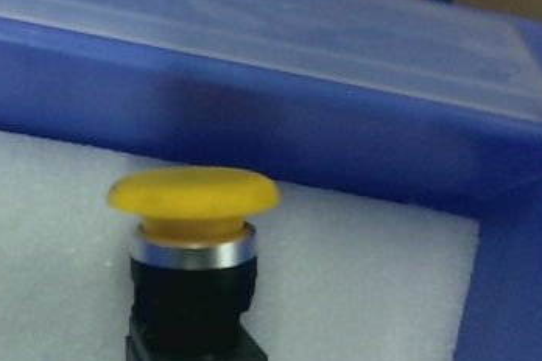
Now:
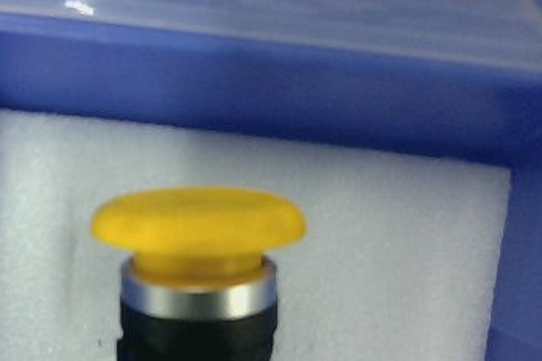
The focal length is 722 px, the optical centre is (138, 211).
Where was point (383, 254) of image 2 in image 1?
[339, 308]
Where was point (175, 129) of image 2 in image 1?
[115, 154]
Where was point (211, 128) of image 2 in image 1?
[156, 155]
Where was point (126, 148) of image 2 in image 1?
[59, 172]
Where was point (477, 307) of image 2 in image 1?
out of view
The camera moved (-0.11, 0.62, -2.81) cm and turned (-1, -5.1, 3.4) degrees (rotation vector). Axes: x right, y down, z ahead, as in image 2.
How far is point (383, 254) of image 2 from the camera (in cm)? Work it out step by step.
Match in image 1: (339, 308)
Lens distortion: small
Corrected for the turn = (339, 308) rotated by (1, 5.1, -3.4) degrees = (415, 284)
Disparity in x = 415 − 383 = 32 px
Pixels from centre = 415 − 138 = 277 px
Depth = (focal length × move right − pixels from centre × move ahead) / disparity = (722 × (-0.11) − 277 × (-2.81)) / 32 = (-79.42 − (-778.37)) / 32 = 698.95 / 32 = 21.8 cm
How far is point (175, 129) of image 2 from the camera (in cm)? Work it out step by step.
Match in image 1: (115, 154)
Lens distortion: small
Corrected for the turn = (115, 154) rotated by (1, 5.1, -3.4) degrees = (176, 141)
Disparity in y = 141 − 129 = 12 px
Pixels from centre = 141 − 211 = -70 px
Depth = (focal length × move down − pixels from centre × move ahead) / disparity = (722 × 0.62 − (-70) × (-2.81)) / 12 = (447.64 − 196.7) / 12 = 250.94 / 12 = 20.9 cm
